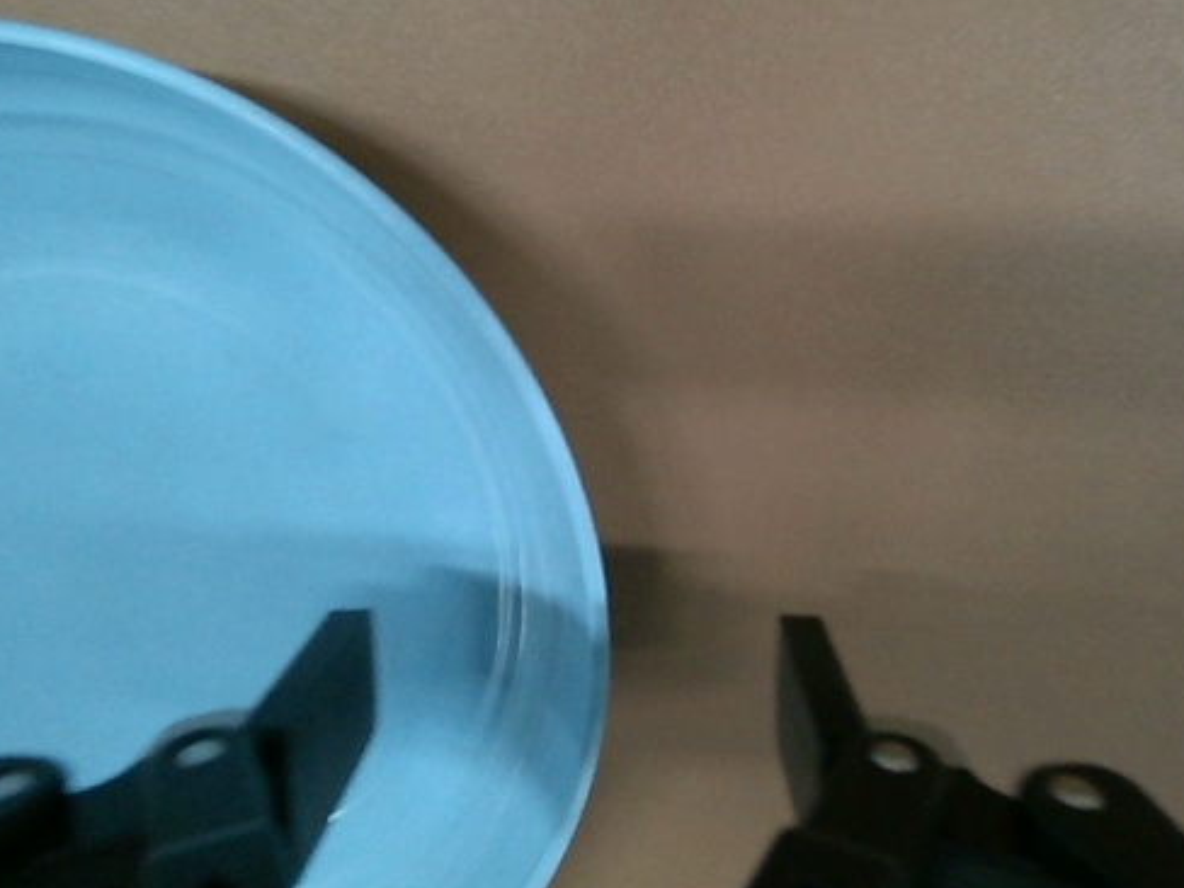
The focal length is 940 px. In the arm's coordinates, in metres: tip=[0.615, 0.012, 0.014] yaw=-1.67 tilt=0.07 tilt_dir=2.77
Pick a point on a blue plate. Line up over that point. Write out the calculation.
Blue plate: pixel (151, 457)
Where the gripper would land: (582, 656)
Gap right in the picture ≈ -0.078 m
Gap up in the picture ≈ 0.033 m
Picture right, in the arm's axes = (cos(yaw), sin(yaw)) = (cos(-1.67), sin(-1.67)) = (-0.099, -0.995)
Picture up, in the arm's axes = (-sin(yaw), cos(yaw)) = (0.995, -0.099)
Move = gap right × picture right + gap up × picture up = -0.078 × (-0.099, -0.995) + 0.033 × (0.995, -0.099) = (0.041, 0.074) m
New position = tip + move = (0.615, 0.012) + (0.041, 0.074) = (0.656, 0.086) m
Length of the move = √(0.041² + 0.074²) = 0.085 m
Lined up already (within 0.02 m)? 0.085 ≥ 0.02, so no
